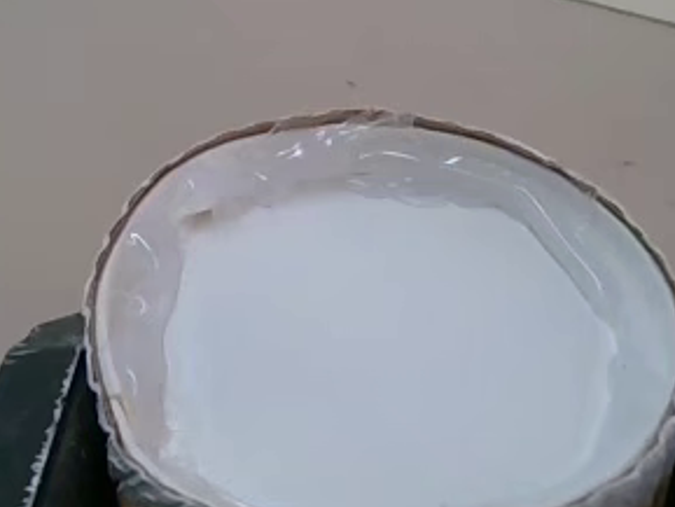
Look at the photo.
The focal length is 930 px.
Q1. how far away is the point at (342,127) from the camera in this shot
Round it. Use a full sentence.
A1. The point at (342,127) appears at a camera distance of 10 centimetres.

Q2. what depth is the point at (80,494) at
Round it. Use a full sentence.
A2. The camera sees the point at (80,494) at a depth of 7 centimetres.

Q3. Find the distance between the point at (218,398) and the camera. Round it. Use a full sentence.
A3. In this image, the depth of the point at (218,398) is roughly 7 centimetres.

